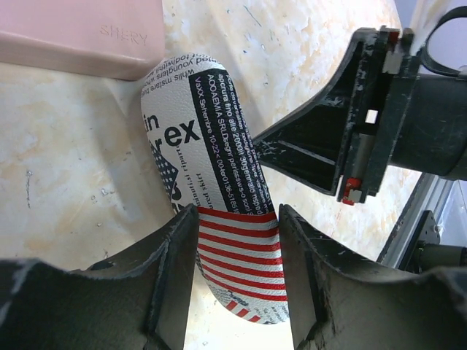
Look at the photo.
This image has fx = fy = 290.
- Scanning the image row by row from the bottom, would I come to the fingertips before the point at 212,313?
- No.
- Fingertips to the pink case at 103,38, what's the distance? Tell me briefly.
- The pink case at 103,38 is located 115 mm from the end effector's fingertips.
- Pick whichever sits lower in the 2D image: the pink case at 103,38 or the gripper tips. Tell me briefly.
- In the 2D image, the gripper tips appear lower than the pink case at 103,38.
